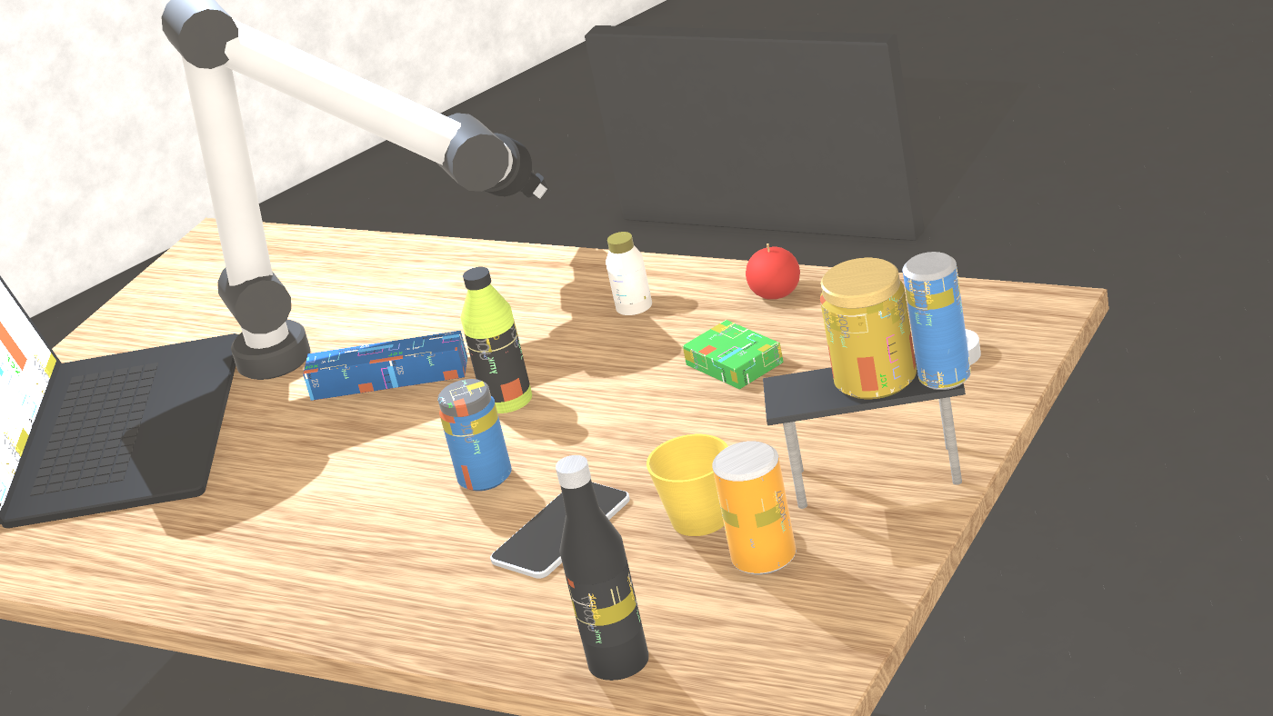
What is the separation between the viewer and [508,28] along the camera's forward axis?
588.1cm

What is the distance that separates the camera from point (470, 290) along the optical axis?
2.718 meters

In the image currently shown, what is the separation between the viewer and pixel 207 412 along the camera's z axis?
9.455 feet

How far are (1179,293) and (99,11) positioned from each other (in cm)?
234.4

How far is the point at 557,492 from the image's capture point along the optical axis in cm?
261.7

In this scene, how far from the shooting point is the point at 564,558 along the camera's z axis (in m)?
2.265

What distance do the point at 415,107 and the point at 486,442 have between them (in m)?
0.432

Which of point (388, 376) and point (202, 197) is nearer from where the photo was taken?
point (388, 376)

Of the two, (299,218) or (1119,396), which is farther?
(299,218)

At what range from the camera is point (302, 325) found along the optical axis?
2.983 metres

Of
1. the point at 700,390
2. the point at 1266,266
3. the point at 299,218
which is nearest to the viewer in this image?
the point at 700,390

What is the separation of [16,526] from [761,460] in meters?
0.918

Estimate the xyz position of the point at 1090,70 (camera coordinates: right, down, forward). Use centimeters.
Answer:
(100.5, -63.7, 537.2)

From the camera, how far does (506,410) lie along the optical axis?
2777mm

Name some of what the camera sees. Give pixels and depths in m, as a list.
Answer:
- bottle (627, 275): 2.890 m

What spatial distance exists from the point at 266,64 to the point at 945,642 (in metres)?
1.550

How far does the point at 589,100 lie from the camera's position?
573.1cm

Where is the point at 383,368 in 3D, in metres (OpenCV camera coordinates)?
(-0.298, 0.012, 2.860)
